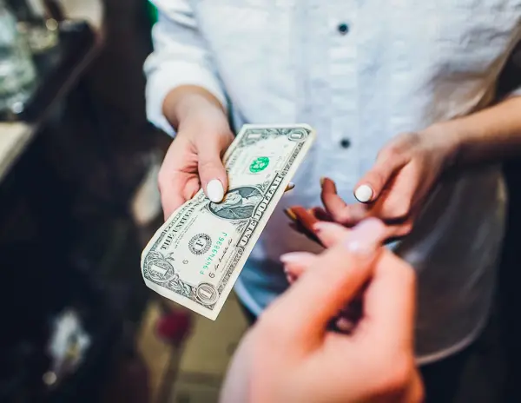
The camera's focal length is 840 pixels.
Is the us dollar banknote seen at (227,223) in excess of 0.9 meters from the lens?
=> No.
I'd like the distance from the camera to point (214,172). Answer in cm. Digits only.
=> 56
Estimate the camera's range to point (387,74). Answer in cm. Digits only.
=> 57
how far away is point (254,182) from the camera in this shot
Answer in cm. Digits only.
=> 58
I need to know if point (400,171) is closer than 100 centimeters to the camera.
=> Yes.
